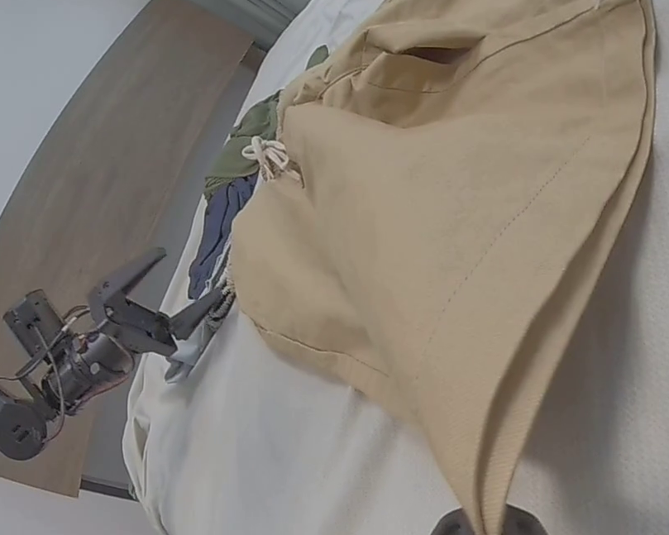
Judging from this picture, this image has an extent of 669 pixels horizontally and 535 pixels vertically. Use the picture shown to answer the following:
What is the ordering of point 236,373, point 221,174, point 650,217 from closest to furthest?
point 650,217, point 236,373, point 221,174

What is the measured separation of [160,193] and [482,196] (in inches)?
48.90

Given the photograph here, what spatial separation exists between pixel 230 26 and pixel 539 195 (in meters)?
1.690

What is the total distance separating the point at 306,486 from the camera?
23.9cm

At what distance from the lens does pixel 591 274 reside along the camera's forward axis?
0.099m

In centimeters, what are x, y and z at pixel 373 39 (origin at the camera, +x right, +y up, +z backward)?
(1.7, 14.0, -25.1)

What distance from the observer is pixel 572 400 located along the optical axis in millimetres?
112

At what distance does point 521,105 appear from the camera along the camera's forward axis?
0.166 m

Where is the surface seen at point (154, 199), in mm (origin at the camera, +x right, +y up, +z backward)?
(-510, 186, -1222)

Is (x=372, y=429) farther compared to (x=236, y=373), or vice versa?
(x=236, y=373)

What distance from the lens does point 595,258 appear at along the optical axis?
0.330 feet

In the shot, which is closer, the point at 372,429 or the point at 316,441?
the point at 372,429

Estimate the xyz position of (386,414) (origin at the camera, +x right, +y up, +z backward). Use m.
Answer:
(0.022, -0.068, -0.193)

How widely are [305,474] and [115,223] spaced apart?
1.102 m

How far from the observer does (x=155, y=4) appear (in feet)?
4.592

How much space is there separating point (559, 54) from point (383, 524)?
220 millimetres

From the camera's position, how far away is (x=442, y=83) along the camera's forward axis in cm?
23.2

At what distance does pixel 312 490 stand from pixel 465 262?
17.4 cm

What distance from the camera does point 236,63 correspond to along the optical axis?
1.472 metres

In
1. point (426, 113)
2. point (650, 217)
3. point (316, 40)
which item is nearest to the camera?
point (650, 217)

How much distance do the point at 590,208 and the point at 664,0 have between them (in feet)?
0.392

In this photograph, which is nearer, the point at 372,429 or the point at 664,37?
the point at 664,37

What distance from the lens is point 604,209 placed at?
0.354 feet
